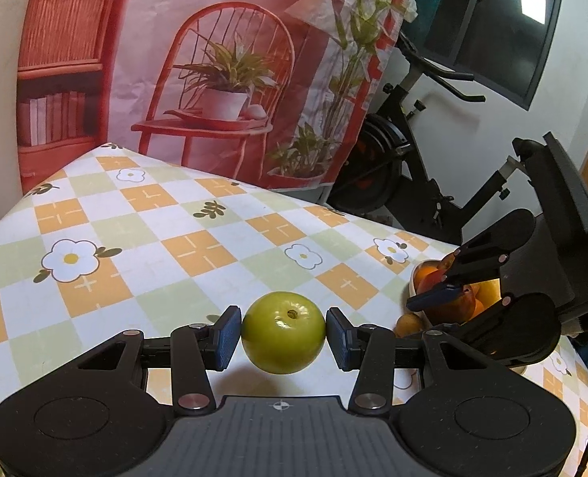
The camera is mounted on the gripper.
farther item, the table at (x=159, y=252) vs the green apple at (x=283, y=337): The table
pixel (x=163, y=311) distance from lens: 19 centimeters
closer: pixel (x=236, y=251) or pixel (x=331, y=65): Pixel (x=236, y=251)
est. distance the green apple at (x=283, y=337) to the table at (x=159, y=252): 16 centimeters
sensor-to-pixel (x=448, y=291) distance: 23 centimeters
